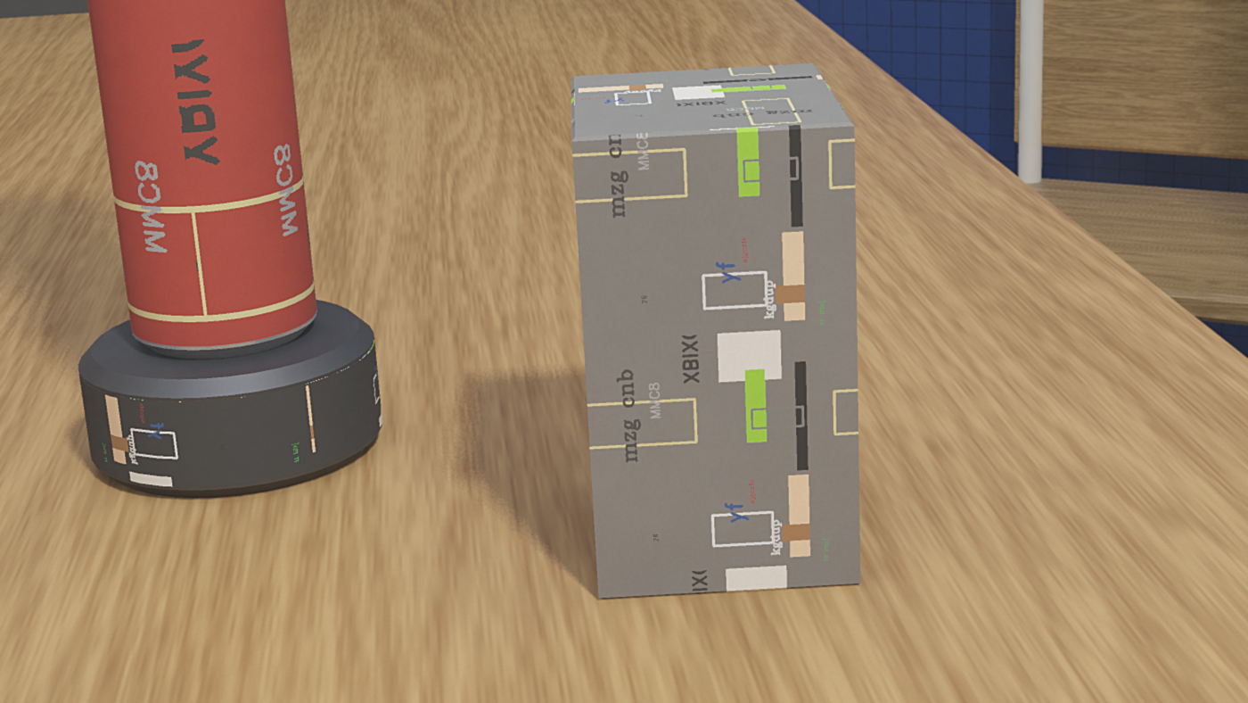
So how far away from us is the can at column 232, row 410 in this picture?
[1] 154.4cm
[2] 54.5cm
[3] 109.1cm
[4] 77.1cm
[2] 54.5cm
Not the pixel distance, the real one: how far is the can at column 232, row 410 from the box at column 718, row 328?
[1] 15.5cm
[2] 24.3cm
[1] 15.5cm
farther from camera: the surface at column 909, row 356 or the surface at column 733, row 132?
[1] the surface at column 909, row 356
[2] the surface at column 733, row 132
[1] the surface at column 909, row 356
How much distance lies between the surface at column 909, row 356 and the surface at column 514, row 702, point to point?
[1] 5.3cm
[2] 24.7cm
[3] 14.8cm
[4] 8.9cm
[2] 24.7cm
